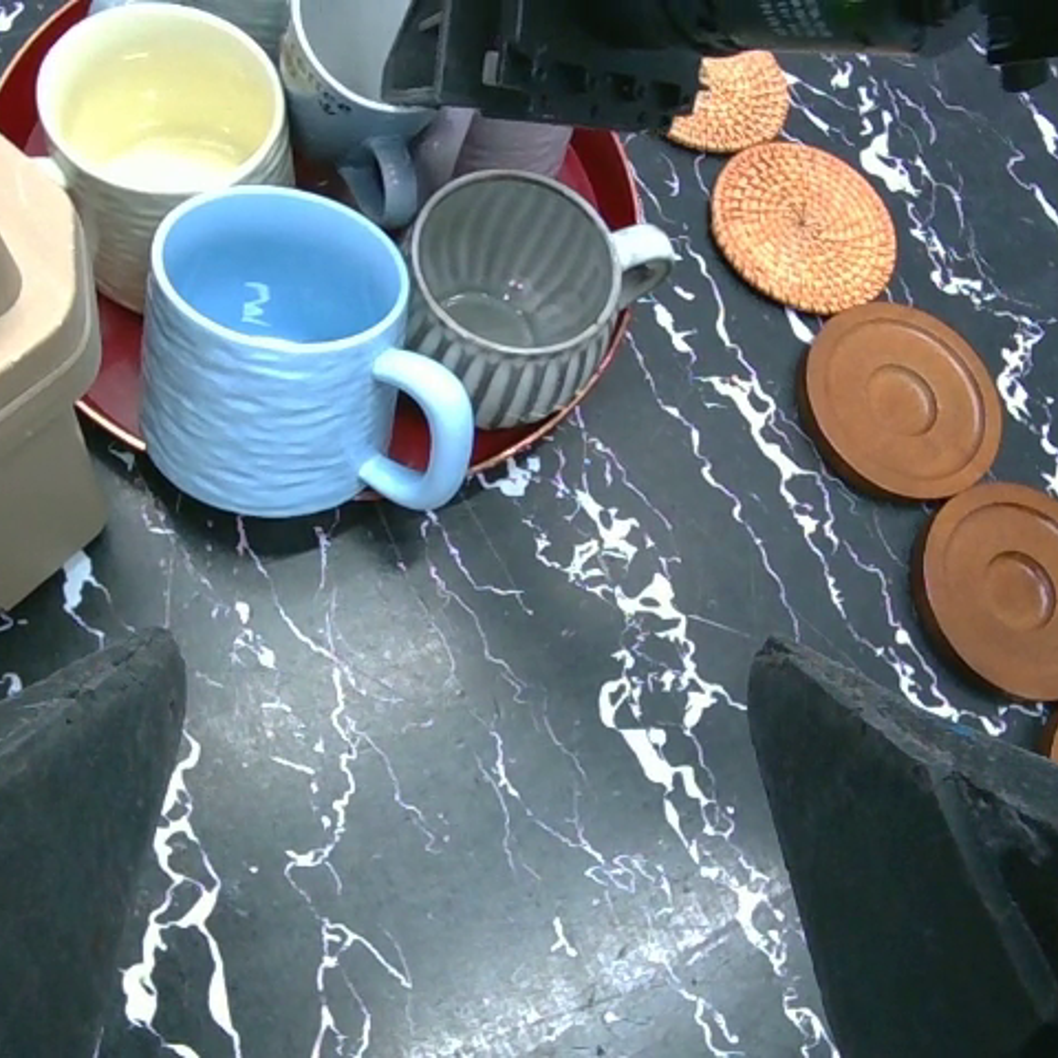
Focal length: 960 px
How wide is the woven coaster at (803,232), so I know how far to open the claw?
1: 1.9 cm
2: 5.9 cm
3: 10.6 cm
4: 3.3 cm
3
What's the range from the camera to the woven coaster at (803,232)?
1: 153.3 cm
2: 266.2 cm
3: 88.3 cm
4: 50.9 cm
4
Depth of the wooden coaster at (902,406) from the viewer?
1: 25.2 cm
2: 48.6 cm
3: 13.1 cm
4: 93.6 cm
2
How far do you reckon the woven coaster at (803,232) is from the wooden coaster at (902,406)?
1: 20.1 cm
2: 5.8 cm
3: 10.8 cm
3
